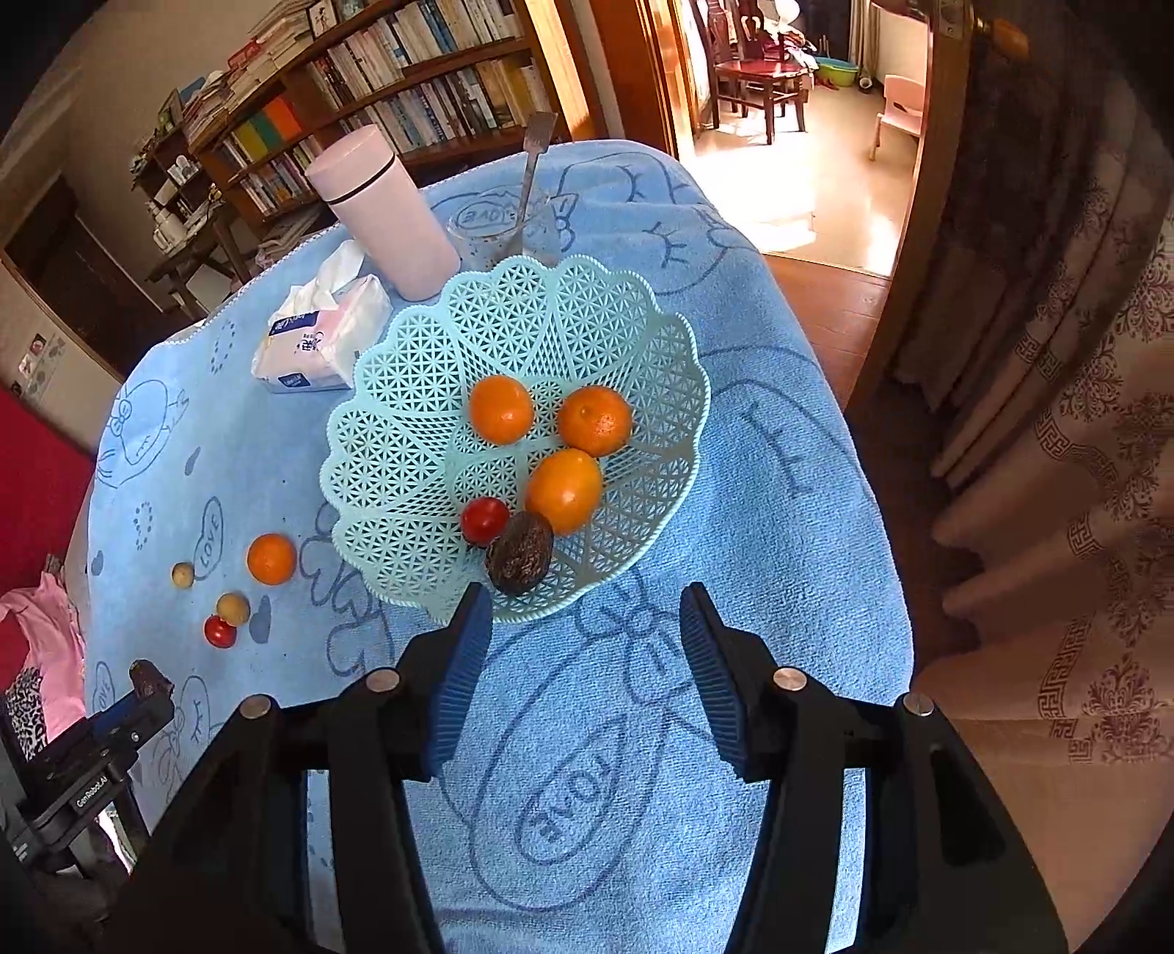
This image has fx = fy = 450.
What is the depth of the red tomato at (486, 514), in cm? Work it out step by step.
Physical size: about 2.8 cm
Edges: (465, 539), (500, 500)
Size in the image = sqrt((500 - 465)^2 + (539 - 500)^2) = 52 px
Depth = focal length * physical size / size in the image = 450 * 2.8 / 52 = 24.2 cm
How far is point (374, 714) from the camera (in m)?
0.066
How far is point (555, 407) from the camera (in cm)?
27.1
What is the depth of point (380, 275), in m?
0.337
